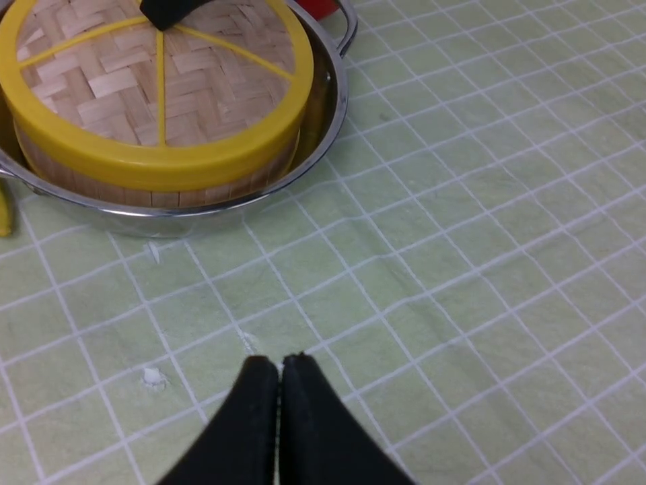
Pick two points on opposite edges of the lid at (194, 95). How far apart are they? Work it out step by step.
Real size ≈ 19.9 cm
Edge pixels: (5, 95), (308, 95)
Size in the image = 308 − 5 = 303 px
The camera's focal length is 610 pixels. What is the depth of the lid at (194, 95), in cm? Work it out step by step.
Distance = focal length × real size ÷ size in the image = 610 × 19.9 ÷ 303 = 40.1 cm
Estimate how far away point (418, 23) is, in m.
0.640
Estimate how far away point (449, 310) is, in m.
0.445
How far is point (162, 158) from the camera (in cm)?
37.5
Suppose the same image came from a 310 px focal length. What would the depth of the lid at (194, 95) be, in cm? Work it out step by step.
Distance = focal length × real size ÷ size in the image = 310 × 19.9 ÷ 303 = 20.4 cm
